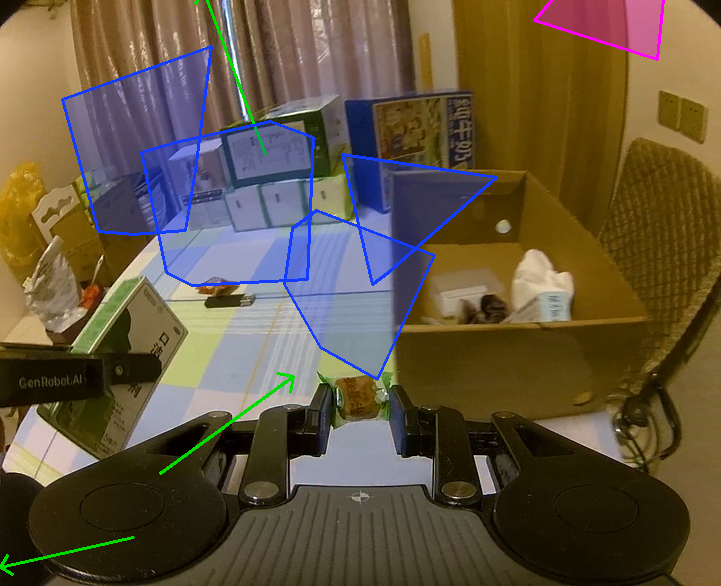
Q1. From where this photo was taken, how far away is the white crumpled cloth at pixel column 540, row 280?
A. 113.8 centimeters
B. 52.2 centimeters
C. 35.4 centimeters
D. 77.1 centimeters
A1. C.

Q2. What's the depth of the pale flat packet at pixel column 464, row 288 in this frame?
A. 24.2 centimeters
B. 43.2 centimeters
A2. B.

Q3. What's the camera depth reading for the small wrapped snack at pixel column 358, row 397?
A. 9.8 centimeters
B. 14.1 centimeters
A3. B.

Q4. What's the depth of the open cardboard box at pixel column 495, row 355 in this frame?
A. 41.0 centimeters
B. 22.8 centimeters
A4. B.

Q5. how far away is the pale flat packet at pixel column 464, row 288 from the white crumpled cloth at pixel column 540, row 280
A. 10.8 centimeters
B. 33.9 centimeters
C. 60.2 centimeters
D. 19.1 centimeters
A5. A.

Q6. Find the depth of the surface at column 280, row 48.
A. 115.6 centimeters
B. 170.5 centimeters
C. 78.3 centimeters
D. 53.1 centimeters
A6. A.

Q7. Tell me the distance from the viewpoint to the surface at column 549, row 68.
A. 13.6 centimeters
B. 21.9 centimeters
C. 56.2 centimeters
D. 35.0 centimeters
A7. C.

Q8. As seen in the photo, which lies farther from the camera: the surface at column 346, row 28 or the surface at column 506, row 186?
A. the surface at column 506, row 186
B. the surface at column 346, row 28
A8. B.

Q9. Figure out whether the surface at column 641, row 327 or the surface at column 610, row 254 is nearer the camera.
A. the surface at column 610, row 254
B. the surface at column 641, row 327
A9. B.

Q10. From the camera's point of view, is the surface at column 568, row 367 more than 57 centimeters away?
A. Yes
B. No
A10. B.

